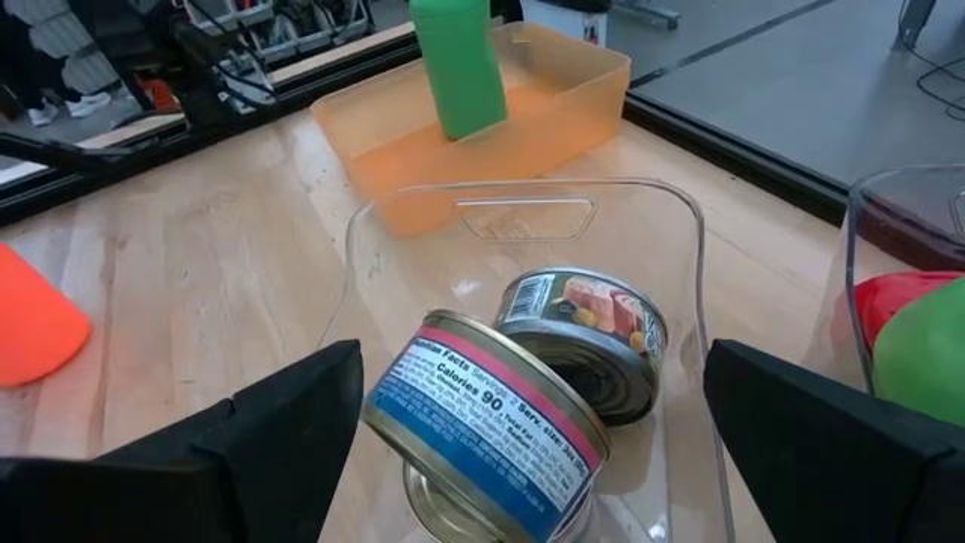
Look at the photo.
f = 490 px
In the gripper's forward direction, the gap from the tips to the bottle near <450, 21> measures 14.5 in.
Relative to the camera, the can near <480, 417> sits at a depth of 5.7 in.
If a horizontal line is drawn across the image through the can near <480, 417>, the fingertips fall above it.
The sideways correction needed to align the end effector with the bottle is 1.7 in left.
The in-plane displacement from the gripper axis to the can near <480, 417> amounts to 0.5 in left and 1.4 in down.
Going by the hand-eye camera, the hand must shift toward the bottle up.
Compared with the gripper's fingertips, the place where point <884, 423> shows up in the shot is lower.
